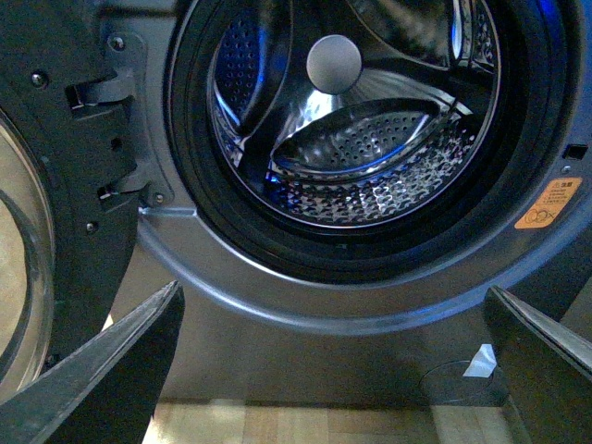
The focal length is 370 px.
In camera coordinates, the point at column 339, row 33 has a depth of 71.3 centimetres.
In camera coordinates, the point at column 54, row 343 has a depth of 31.2 centimetres.
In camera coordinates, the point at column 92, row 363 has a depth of 6.7 centimetres.
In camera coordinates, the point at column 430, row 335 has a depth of 51.2 centimetres.
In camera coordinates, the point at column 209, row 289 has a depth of 47.4 centimetres.
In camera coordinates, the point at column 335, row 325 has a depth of 50.3 centimetres.
